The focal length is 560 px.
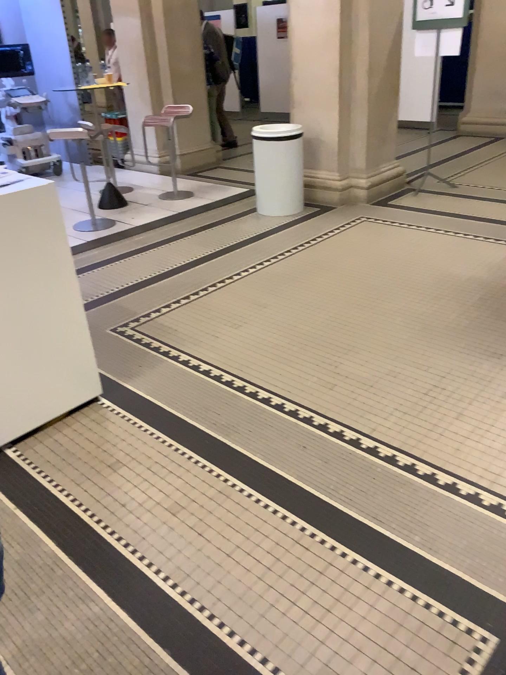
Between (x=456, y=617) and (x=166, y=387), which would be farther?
(x=166, y=387)

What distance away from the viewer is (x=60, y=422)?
2.46 meters

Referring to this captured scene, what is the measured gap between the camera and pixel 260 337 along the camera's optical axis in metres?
3.06

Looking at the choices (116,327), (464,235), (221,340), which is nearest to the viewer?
(221,340)

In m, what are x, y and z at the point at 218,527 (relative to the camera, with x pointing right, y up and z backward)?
(-0.12, -0.64, -1.89)

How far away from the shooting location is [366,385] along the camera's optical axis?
2598 millimetres

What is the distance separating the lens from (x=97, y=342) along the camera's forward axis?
3121 millimetres

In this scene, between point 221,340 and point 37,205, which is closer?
point 37,205

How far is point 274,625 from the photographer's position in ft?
5.09

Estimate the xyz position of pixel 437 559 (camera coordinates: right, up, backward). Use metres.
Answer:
(0.56, -0.68, -1.72)

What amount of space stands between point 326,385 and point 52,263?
4.29ft

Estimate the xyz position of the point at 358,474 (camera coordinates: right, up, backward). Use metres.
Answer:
(0.39, -0.51, -2.08)

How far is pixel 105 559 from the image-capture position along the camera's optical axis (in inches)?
70.6

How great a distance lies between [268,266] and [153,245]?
112 cm

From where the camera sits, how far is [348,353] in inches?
113

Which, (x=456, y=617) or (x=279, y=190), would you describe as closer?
(x=456, y=617)

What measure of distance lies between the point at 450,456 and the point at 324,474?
19.2 inches

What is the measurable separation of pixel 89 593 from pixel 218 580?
0.39 meters

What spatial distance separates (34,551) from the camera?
1.82m

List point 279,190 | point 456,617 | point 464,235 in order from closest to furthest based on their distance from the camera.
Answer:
point 456,617 < point 464,235 < point 279,190

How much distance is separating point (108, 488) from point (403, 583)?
42.8 inches

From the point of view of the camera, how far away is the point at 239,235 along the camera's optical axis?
4.68 meters

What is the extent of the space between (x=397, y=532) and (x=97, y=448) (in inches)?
48.0
